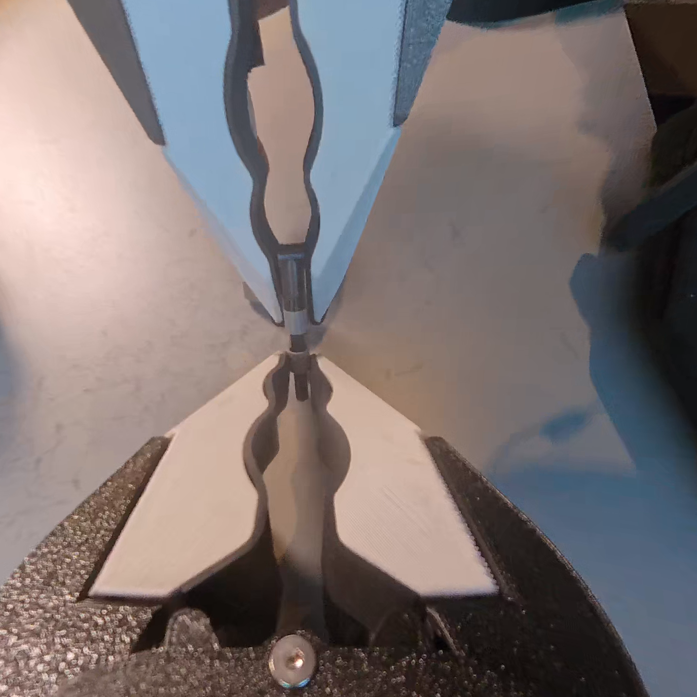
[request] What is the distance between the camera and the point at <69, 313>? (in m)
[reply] 0.161 meters.
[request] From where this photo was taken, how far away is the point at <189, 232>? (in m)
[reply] 0.184 meters.
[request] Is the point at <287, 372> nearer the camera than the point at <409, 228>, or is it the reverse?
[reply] The point at <287, 372>.
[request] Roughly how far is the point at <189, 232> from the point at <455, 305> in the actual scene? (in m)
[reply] 0.121 meters.
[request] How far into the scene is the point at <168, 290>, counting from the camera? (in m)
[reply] 0.171 meters.
